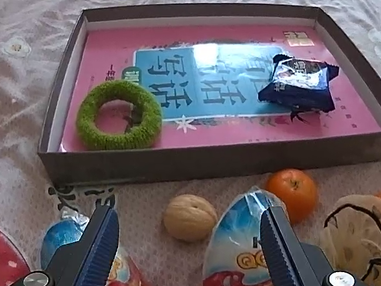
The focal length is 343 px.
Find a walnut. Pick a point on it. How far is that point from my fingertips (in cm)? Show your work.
Where the fingertips would meet: at (191, 214), depth ≈ 13.1 cm
Walnut: at (189, 216), depth ≈ 20.7 cm
Ahead = object depth - fingertip depth = 20.7 - 13.1 = 7.6 cm
Right of the fingertips ≈ -0.2 cm
Down from the fingertips ≈ 2.2 cm
Straight-line distance = sqrt(ahead^2 + right^2 + down^2) = sqrt(7.6^2 + (-0.2)^2 + 2.2^2) = 7.9 cm
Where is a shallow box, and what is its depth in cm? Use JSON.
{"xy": [214, 158], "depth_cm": 24.4}
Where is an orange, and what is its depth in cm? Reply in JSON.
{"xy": [292, 194], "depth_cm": 21.8}
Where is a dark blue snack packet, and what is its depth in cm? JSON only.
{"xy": [298, 82], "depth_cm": 29.8}
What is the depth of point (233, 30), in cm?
41.0
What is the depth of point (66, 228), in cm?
17.7
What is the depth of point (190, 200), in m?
0.214
